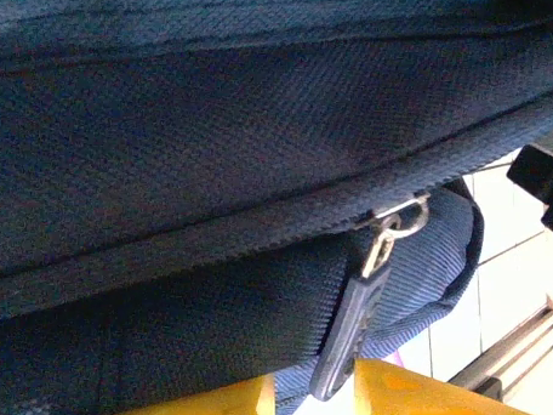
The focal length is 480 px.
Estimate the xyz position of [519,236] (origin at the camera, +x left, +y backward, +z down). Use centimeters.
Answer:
(-29.8, -56.8, 3.5)

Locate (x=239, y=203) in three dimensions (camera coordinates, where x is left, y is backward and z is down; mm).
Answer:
(5, -61, -1)

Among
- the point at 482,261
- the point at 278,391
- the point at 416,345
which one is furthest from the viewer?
the point at 482,261

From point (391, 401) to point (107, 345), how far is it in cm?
4.2

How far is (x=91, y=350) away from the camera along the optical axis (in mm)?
67

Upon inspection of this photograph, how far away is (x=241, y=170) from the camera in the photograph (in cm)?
6.1

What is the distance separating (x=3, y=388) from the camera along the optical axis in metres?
0.06

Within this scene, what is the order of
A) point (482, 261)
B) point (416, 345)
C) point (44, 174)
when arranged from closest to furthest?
1. point (44, 174)
2. point (416, 345)
3. point (482, 261)

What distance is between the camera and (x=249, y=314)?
0.07 m

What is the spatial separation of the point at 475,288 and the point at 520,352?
0.513 feet

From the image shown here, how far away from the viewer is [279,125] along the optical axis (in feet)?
0.21

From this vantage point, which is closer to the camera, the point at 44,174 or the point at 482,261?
the point at 44,174

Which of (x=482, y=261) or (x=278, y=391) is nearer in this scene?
(x=278, y=391)

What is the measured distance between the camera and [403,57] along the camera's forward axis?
0.254ft

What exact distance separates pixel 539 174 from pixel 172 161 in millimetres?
135

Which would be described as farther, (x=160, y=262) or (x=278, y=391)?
(x=278, y=391)

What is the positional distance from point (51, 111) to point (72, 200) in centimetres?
1.2

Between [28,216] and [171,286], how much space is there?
0.93 inches

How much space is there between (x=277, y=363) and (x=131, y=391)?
0.075ft

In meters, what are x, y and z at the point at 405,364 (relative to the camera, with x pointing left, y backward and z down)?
(-0.114, -0.416, 0.138)

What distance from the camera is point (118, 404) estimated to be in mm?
67

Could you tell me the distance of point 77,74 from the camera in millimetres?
63

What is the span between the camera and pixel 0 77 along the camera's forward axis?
0.198 feet
